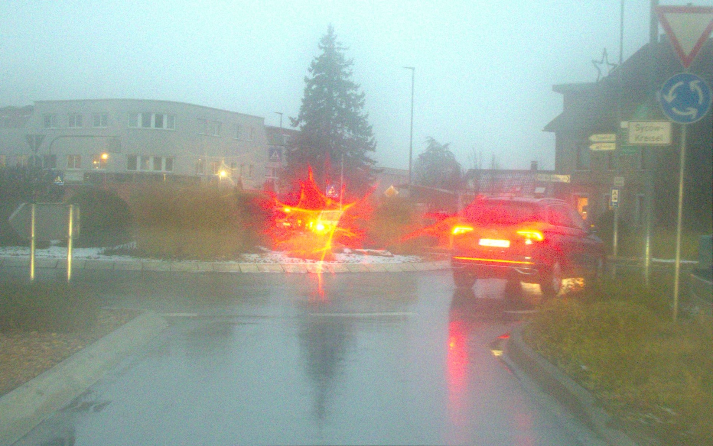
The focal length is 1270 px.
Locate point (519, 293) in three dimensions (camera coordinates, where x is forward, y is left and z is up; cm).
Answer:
(2089, -271, -122)

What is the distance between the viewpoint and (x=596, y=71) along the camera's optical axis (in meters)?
14.8

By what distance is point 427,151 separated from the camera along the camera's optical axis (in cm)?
6405

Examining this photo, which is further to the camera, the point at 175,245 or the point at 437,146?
the point at 437,146

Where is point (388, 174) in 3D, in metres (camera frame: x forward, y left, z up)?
(64.26, -1.74, 2.18)

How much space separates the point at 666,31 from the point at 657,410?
22.7ft

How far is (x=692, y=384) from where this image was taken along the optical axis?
10.9 metres

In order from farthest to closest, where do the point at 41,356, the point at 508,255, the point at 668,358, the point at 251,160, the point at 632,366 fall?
the point at 251,160
the point at 508,255
the point at 668,358
the point at 41,356
the point at 632,366

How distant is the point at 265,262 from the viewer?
2416 cm

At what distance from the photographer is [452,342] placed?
2117 cm

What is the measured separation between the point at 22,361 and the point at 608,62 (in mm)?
7877

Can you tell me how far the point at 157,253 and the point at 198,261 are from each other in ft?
3.74

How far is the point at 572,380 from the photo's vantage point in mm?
10938

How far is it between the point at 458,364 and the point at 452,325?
65 centimetres

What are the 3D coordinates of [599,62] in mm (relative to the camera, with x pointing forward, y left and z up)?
(15012, -2898, 1821)

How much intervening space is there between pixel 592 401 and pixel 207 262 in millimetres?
14978

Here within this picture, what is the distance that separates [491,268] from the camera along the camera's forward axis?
21062 millimetres

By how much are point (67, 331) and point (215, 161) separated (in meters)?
63.7

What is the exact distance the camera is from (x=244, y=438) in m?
8.26

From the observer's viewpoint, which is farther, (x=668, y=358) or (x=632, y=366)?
(x=668, y=358)

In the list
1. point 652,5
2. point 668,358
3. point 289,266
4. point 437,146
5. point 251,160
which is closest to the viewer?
point 668,358

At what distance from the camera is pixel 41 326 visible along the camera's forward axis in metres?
12.3

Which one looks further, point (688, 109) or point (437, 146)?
point (437, 146)
